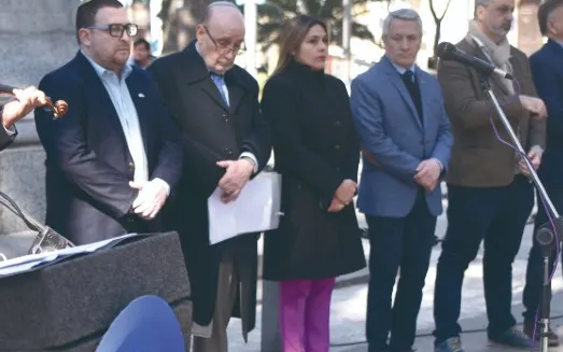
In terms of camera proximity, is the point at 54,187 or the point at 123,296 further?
the point at 54,187

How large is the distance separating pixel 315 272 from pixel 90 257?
4552mm

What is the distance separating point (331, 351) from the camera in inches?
335

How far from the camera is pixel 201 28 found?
693 centimetres

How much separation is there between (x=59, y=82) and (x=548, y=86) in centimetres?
368

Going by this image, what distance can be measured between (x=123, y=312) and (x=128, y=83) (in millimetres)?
3674

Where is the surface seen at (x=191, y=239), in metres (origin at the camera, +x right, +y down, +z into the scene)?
(-0.44, 0.31, 6.78)

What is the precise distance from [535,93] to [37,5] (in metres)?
3.10

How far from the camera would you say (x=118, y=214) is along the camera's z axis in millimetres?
6142

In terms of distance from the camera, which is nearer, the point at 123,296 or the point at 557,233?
the point at 123,296

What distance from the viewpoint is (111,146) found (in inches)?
243

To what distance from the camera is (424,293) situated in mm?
10453

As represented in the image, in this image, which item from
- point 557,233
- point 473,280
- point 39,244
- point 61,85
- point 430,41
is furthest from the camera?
point 430,41

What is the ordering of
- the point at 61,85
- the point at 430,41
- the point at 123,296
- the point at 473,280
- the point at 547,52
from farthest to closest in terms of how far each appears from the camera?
the point at 430,41
the point at 473,280
the point at 547,52
the point at 61,85
the point at 123,296

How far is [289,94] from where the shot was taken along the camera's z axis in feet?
24.0

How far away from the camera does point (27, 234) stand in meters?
8.20

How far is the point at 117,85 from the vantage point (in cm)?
628

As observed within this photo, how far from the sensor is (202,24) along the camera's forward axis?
6924 mm

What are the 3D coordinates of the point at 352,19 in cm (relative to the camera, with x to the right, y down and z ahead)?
(180, -398, 3618)

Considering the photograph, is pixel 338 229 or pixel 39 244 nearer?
pixel 39 244

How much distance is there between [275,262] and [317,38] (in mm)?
1185

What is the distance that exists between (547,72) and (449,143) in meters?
1.21

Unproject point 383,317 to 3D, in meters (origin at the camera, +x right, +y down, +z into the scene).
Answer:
(0.57, 0.78, 7.80)
